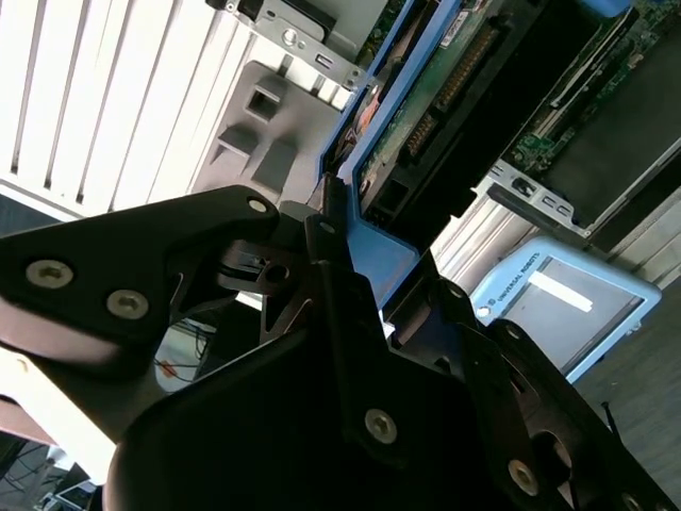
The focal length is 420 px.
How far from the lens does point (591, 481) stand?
8.7cm

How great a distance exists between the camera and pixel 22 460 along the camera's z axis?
2083mm

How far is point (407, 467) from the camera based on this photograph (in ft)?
0.218

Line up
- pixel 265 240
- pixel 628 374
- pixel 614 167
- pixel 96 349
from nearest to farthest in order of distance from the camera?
1. pixel 96 349
2. pixel 265 240
3. pixel 614 167
4. pixel 628 374

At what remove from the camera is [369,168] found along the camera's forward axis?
0.152 metres

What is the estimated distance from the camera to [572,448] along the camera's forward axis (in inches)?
3.74

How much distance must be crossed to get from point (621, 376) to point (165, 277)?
2.240m

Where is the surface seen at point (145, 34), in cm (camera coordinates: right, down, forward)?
(-20.0, -22.5, 43.1)

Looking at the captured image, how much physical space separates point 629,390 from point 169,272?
2318 millimetres

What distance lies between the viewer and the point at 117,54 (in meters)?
0.441

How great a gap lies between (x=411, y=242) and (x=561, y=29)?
0.071 m

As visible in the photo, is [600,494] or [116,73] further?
[116,73]

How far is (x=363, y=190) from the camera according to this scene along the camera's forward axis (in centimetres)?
14.7

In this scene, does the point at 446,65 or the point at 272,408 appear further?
the point at 446,65

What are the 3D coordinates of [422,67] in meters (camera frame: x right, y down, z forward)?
(0.028, -0.062, 0.140)

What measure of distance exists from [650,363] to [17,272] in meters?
2.269

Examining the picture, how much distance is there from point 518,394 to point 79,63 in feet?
1.730

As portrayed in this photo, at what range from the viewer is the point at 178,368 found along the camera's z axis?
1.640 meters

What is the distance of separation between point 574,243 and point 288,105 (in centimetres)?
39.4

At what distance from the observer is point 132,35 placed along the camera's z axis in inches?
16.99

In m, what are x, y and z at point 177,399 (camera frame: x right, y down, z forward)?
(-0.024, 0.022, 0.062)

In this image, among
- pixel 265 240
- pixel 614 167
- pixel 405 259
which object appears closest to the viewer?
pixel 265 240

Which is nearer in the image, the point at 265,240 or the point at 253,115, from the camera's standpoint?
the point at 265,240
